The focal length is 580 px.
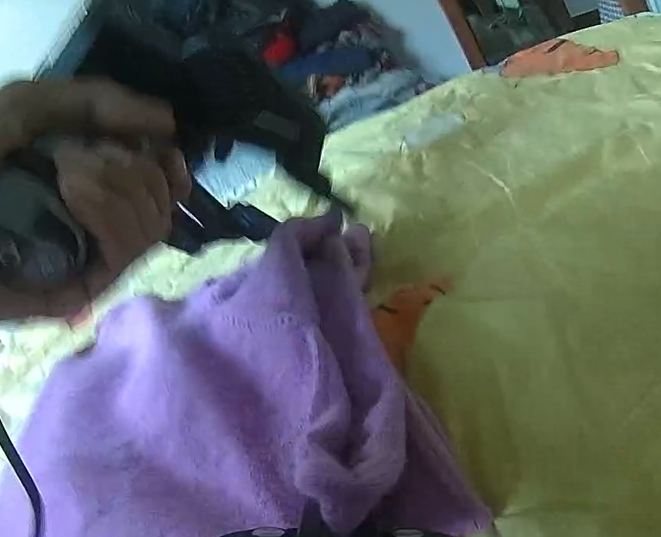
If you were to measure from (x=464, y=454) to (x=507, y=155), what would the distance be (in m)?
0.24

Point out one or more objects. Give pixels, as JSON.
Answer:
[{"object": "black cable", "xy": [22, 471]}]

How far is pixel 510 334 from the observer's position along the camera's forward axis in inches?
8.25

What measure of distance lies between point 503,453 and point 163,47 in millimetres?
222

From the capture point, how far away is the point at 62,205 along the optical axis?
182 millimetres

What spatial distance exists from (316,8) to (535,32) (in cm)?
200.0

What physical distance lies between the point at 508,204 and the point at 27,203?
0.23 m

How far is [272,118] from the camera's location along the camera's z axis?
0.930 ft

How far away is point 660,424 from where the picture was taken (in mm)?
138

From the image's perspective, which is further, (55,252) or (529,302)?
(529,302)

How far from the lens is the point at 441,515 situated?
14.0cm

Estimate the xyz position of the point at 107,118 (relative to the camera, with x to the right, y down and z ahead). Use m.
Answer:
(-0.089, -0.063, 0.217)

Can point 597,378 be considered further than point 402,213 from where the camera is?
No

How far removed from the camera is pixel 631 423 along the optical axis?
0.474ft

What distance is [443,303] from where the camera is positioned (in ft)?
0.82

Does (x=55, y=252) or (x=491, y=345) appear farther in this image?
(x=491, y=345)

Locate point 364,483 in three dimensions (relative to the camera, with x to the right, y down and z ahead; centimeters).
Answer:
(0.8, 5.2, 13.3)

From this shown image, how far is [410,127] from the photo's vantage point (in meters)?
0.54
